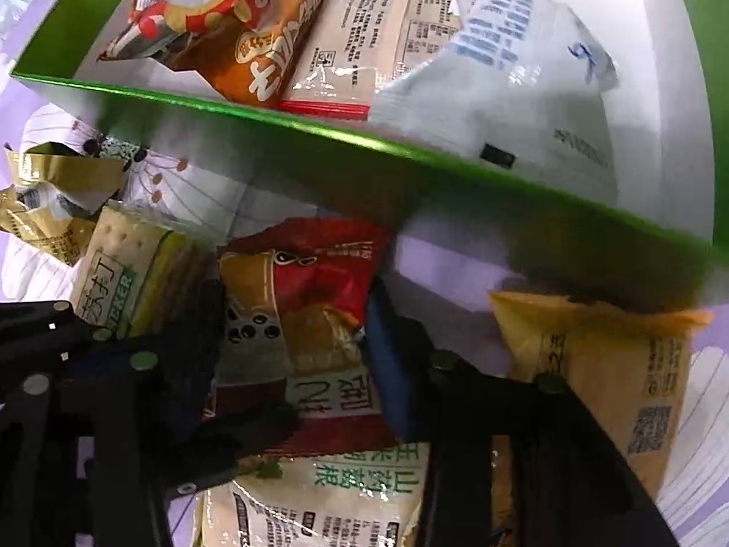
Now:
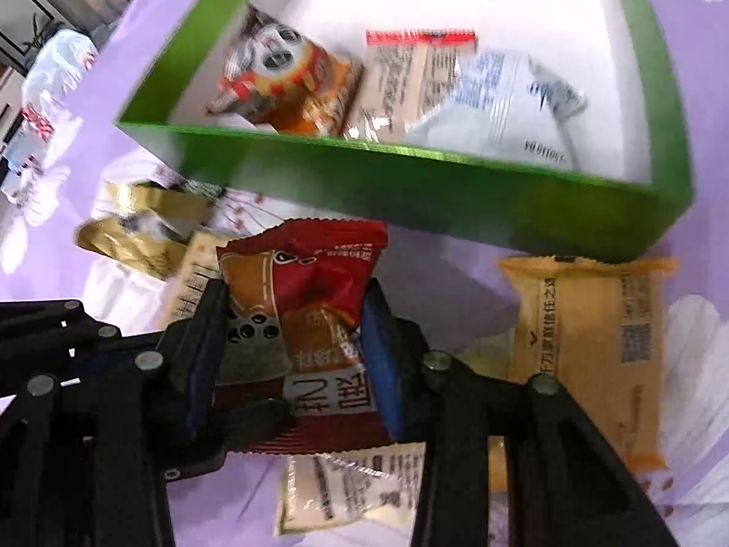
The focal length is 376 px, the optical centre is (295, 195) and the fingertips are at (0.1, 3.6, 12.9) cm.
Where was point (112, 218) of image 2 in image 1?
[10, 191]
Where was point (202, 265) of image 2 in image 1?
[105, 254]
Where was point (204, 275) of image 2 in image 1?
[106, 265]
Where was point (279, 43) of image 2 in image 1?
out of view
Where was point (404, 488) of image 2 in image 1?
out of view
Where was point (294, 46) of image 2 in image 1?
out of view
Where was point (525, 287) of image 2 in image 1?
[523, 330]
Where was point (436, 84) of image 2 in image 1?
[423, 25]
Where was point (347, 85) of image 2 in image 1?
[298, 18]
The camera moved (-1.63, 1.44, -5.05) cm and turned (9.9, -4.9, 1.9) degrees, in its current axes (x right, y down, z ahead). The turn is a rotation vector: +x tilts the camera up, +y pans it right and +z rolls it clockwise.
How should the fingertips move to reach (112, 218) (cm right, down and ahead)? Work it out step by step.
Same point in image 1: (10, 191)
Lens distortion: too large to triangulate
Estimated depth ~ 20.8 cm
Right of the camera ~ -11.1 cm
Down from the camera ~ 1.4 cm
Offset = (right, down, depth) - fingertips = (-11.1, 1.4, 20.8) - (0.1, 3.6, 12.9) = (-11.2, -2.2, 7.9) cm
Is that point where the fingertips would close? no
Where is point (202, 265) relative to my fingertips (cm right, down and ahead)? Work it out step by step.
Same point in image 1: (105, 254)
Lens distortion: too large to triangulate
Estimated depth ~ 19.3 cm
Right of the camera ~ -5.0 cm
Down from the camera ~ 3.7 cm
Offset = (right, down, depth) - fingertips = (-5.0, 3.7, 19.3) - (0.1, 3.6, 12.9) = (-5.1, 0.1, 6.4) cm
Is that point where the fingertips would close? no
